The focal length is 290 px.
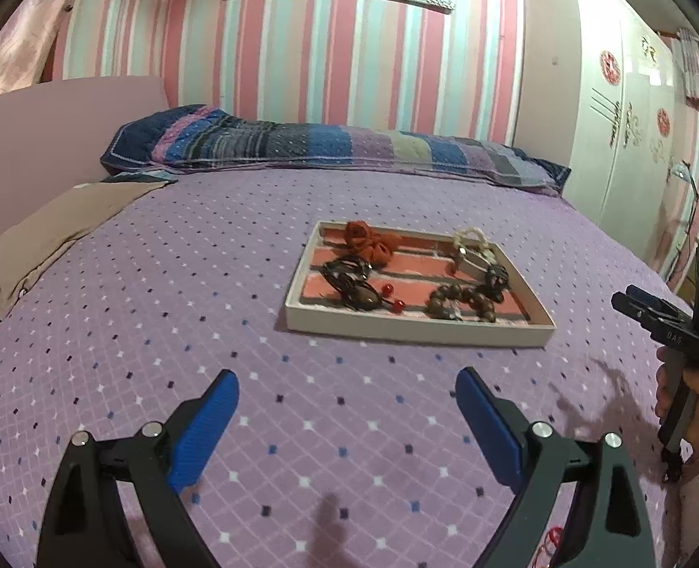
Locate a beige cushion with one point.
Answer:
(50, 234)

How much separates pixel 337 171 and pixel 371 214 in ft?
1.506

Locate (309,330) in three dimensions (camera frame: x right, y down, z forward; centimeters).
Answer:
(-4.3, 5.0, 30.9)

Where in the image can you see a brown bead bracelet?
[462, 299]

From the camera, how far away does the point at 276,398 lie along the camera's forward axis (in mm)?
233

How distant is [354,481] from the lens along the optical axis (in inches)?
6.90

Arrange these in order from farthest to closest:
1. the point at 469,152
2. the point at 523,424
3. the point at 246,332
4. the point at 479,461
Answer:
the point at 469,152 > the point at 246,332 > the point at 479,461 > the point at 523,424

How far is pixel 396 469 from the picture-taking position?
0.611ft

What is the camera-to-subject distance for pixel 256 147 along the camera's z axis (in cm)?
98.0

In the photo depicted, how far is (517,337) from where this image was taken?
0.300 m

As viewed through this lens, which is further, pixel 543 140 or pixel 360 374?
pixel 543 140

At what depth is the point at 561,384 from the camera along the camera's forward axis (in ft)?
0.833

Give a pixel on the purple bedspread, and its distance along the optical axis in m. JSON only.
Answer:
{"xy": [204, 332], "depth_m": 0.290}

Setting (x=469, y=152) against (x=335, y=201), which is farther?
(x=469, y=152)

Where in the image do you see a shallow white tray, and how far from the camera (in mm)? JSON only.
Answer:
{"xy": [415, 333], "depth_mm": 302}

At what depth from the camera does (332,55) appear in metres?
1.264

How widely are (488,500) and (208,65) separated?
2040mm

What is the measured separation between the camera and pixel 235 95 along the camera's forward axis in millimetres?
1344

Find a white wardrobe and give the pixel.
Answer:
(626,135)

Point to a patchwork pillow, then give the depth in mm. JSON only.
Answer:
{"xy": [326, 145], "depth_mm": 1006}

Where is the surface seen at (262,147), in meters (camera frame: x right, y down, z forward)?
(-0.332, -0.523, 0.982)

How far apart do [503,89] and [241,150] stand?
5.450ft

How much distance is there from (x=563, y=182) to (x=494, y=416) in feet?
5.267
